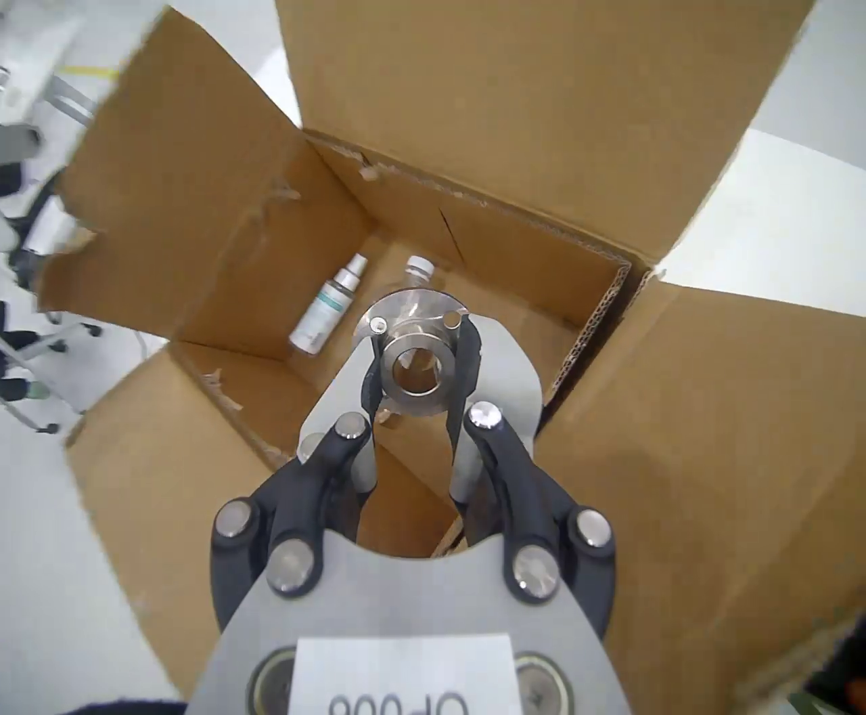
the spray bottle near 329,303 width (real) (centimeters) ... 3.9
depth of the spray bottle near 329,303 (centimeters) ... 39.2
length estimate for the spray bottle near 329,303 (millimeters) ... 138
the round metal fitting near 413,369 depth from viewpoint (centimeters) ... 13.5
